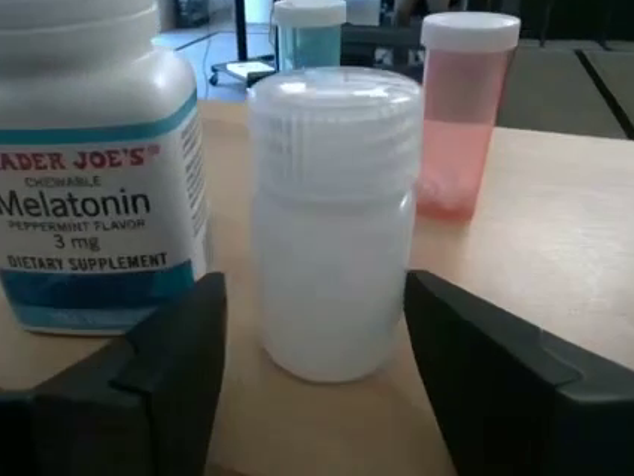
If a robot sorting these two by position mixed up its rule and ordered them left-to-right instead of right-to-left, which comes first, the blue-green bottle located at <309, 32> or the big white Melatonin bottle located at <61, 141>? -> The big white Melatonin bottle.
Is the claim 'the blue-green bottle located at <309, 32> is nearer the camera than the cloudy white bottle located at <331, 223>' false? -> Yes.
Suppose the big white Melatonin bottle located at <61, 141> and a cup placed at the exact middle of the image trade positions. Which way does the cup travel, right or left? -> Left.
For the pink bottle located at <463, 117> and the cloudy white bottle located at <331, 223> to be equally far from the camera by moving only the cloudy white bottle located at <331, 223>, should the cloudy white bottle located at <331, 223> go away from the camera or toward the camera? -> Away from the camera.
Which has fewer pixel columns between it and the image's right edge: the cloudy white bottle located at <331, 223> or the pink bottle located at <463, 117>? -> The pink bottle.
Which way must the camera pan, left or right, for the pink bottle located at <463, 117> to arrive at the middle of the frame? -> Right.
